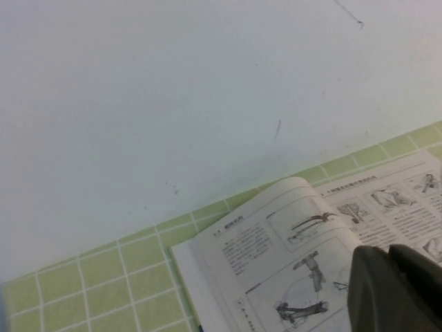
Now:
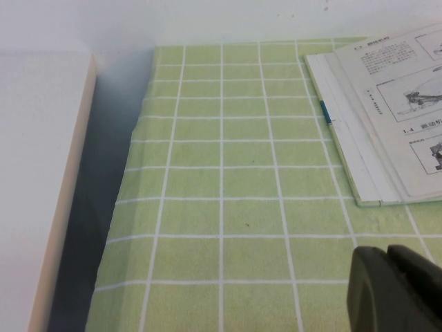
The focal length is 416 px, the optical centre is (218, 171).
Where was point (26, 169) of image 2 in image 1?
out of view
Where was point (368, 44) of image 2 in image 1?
[225, 228]
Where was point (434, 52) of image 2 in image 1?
[288, 240]
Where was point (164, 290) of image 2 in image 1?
out of view
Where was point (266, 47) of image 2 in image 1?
[128, 247]
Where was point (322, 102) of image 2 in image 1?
[200, 327]
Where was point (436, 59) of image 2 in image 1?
[292, 250]
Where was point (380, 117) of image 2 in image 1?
out of view
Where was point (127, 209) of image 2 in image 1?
out of view
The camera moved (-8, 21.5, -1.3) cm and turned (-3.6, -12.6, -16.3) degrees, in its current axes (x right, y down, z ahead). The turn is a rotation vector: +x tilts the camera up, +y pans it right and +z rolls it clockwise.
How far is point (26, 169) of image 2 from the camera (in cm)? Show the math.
In image 1: out of view, so can't triangulate
Depth by eye ~ 40.1 cm
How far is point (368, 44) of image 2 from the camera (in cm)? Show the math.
In image 1: (225, 228)
Lens distortion: small
With the camera's turn undone = (225, 228) rotated by (3.6, 12.6, 16.3) degrees = (304, 216)
Parallax in y = 216 - 44 = 172 px
Pixels from centre = 216 - 171 = 45 px
Depth = (focal length * move down - pixels from centre * move ahead) / parallax = (416 * 21.5 - 45 * (-1.3)) / 172 = (8944 - (-58.5)) / 172 = 9002.5 / 172 = 52.3 cm
